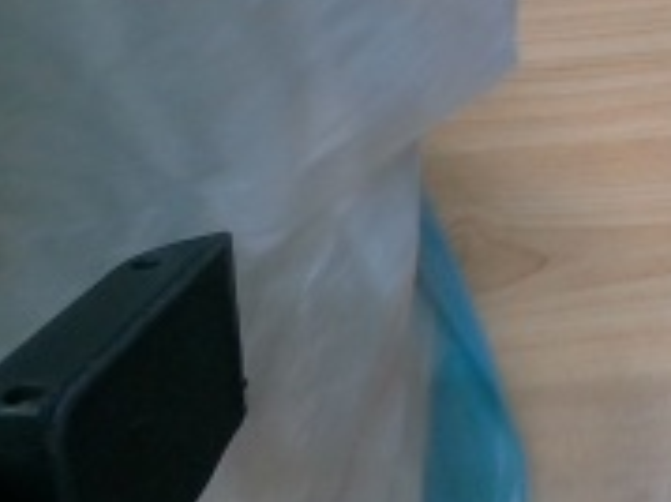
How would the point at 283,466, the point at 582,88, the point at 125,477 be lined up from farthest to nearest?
the point at 582,88 > the point at 283,466 > the point at 125,477

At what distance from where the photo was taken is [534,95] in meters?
0.239

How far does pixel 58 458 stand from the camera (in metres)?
0.067

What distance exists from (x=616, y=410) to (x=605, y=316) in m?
0.025

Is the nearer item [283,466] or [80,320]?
[80,320]

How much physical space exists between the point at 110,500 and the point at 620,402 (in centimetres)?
12.1

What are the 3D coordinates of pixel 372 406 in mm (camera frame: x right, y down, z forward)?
(8, 32, 171)

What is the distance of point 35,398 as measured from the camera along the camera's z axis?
0.224ft

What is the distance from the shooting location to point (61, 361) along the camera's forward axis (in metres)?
0.074

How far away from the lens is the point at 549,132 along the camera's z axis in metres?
0.226

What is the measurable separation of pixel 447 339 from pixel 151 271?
10.5cm

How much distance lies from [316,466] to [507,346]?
51 mm

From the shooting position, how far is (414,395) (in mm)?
175

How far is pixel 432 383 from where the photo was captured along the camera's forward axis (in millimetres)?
178

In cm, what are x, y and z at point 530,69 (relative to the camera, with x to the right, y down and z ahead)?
(6.1, -5.7, 24.8)

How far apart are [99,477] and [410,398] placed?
109 millimetres

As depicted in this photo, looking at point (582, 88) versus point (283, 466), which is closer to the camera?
point (283, 466)

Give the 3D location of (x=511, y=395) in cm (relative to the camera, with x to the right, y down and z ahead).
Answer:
(3.9, 3.2, 17.5)

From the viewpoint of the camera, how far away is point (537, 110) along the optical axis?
0.767 feet

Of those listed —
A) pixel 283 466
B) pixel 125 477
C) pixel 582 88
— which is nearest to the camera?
pixel 125 477

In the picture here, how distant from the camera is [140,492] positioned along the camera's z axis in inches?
3.11

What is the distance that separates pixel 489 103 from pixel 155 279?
172 millimetres
